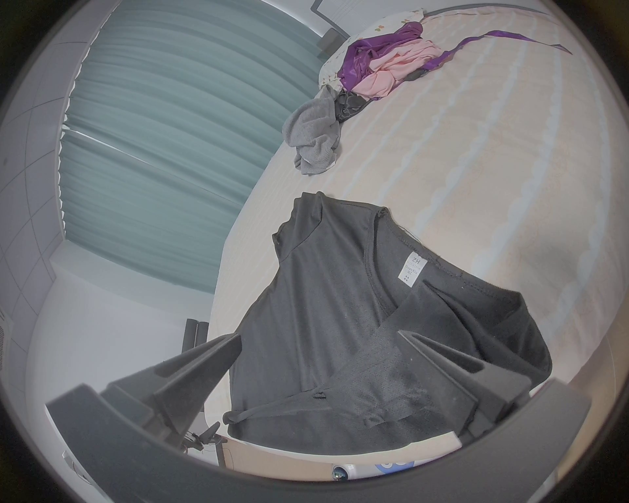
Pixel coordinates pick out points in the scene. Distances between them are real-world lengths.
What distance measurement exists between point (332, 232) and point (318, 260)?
50 millimetres

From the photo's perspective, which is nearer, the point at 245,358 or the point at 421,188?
the point at 421,188

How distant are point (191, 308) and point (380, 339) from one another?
9.121 ft

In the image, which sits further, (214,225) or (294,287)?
(214,225)

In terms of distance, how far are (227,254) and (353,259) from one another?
1109mm

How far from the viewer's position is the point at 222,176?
4.574ft

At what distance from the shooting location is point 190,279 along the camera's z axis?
210.4 centimetres

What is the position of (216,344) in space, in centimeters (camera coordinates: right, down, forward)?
(-4.9, 4.6, 7.1)

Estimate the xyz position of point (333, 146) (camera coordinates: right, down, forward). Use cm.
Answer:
(4.7, -25.5, 37.4)

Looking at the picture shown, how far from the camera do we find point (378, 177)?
235mm

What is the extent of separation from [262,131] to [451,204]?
1.59 metres

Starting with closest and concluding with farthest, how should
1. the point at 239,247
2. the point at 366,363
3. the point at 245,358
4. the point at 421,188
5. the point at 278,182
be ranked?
the point at 366,363, the point at 421,188, the point at 245,358, the point at 278,182, the point at 239,247

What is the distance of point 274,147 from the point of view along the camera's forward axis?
4.472 ft

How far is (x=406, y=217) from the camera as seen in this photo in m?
0.18

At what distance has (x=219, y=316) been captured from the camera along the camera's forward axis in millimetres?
727

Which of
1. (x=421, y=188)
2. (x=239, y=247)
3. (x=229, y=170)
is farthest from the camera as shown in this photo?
(x=229, y=170)

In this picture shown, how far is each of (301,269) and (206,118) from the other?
160.6cm

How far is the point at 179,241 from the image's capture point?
1.68 metres

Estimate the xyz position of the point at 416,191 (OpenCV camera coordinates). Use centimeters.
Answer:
(12.3, -7.3, 17.9)

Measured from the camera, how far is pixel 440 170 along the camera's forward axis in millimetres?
158

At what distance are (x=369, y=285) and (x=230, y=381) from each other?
0.53 meters

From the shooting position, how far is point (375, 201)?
226 millimetres

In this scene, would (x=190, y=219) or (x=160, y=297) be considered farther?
(x=160, y=297)
